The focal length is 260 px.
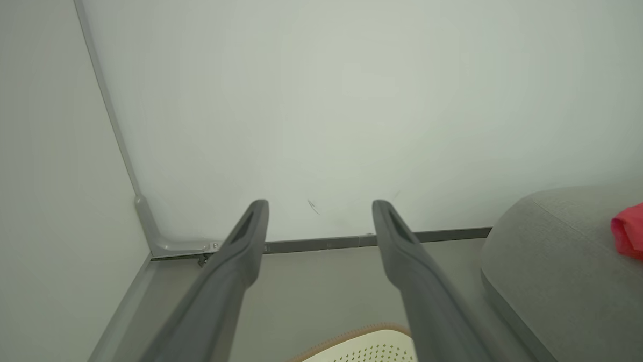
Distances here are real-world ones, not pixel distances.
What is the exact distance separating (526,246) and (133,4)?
988 millimetres

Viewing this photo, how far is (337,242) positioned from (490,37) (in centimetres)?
72.1

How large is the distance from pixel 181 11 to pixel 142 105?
0.241 meters

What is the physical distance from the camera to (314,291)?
2.389 ft

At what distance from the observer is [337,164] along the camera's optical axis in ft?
2.481

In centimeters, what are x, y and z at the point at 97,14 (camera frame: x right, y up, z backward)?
(-48.9, 36.4, -55.7)

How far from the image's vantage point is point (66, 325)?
0.440 metres

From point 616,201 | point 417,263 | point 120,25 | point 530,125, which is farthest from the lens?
point 530,125

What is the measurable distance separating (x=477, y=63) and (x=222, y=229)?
859 millimetres

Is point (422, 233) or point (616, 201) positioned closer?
point (616, 201)

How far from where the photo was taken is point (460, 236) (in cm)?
92.2

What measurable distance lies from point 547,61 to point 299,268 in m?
0.920

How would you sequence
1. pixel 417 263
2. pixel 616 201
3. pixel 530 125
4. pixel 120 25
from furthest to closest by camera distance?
pixel 530 125
pixel 120 25
pixel 616 201
pixel 417 263

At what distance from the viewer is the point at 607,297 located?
37.0 cm

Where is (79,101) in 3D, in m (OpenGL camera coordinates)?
(-0.500, 0.164, -0.531)

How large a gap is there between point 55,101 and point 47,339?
0.415 metres

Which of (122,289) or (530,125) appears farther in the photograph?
(530,125)

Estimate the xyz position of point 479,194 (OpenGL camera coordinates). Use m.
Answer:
(0.534, -0.047, -0.853)

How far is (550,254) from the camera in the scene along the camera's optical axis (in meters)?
0.469

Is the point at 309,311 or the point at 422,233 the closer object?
the point at 309,311

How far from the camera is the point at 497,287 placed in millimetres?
593

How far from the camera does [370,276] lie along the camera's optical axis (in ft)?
2.549

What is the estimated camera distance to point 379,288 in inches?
29.01
